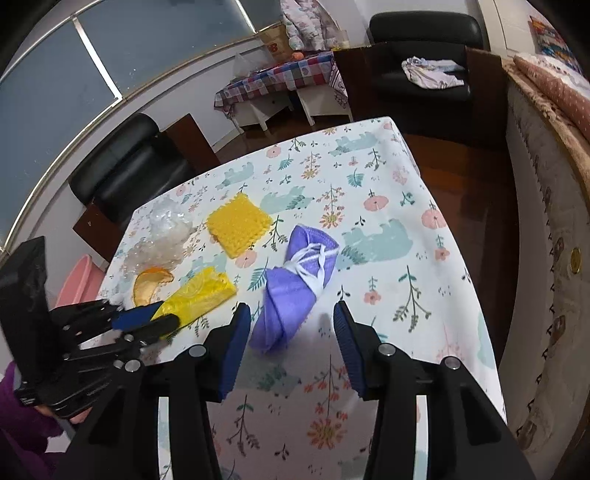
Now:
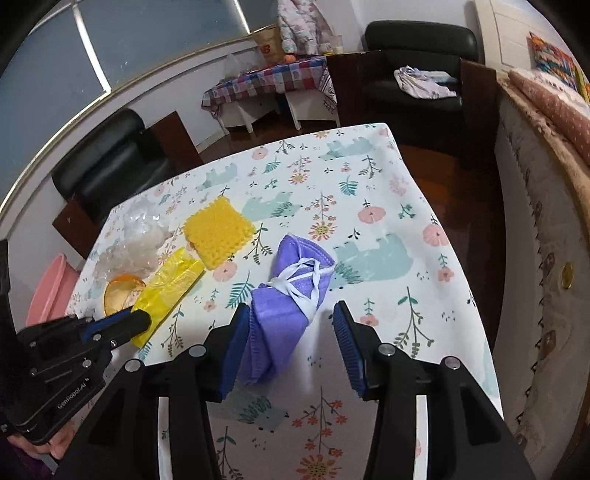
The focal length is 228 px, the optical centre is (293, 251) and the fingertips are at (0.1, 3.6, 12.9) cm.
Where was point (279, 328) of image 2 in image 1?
[290, 302]
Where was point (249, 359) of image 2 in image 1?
[263, 329]
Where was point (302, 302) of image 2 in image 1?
[309, 280]
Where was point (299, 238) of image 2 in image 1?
[308, 227]
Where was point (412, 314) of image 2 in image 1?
[411, 290]
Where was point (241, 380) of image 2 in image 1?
[260, 349]
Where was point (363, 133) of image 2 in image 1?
[368, 128]
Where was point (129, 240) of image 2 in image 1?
[156, 236]
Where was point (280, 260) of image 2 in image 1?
[292, 246]
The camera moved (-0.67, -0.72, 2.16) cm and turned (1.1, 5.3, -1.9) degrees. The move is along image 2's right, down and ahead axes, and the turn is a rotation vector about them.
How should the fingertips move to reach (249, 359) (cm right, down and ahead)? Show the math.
Match in image 1: (263, 329)
Lens distortion: too large to triangulate
Depth ≈ 11.2 cm
Right of the camera ≈ -2.4 cm
Down from the camera ≈ 5.8 cm
From the fingertips = (right, down, depth) - fingertips = (-2.4, 5.8, 11.2) - (0.1, 3.6, 12.9) = (-2.5, 2.2, -1.7) cm
Is that point where the fingertips would close? maybe
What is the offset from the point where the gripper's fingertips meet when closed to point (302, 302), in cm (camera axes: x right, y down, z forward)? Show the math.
Match in image 1: (309, 280)
Lens distortion: too large to triangulate
Depth ≈ 12.6 cm
Right of the camera = (x - centre x) · depth / focal length = (302 - 293) · 12.6 / 228 = 0.5 cm
Down from the camera = (y - centre y) · depth / focal length = (302 - 251) · 12.6 / 228 = 2.8 cm
From the fingertips = (right, down, depth) - fingertips = (0.5, 2.8, 12.6) - (0.1, 3.6, 12.9) = (0.4, -0.8, -0.3) cm
Is that point where the fingertips would close? yes
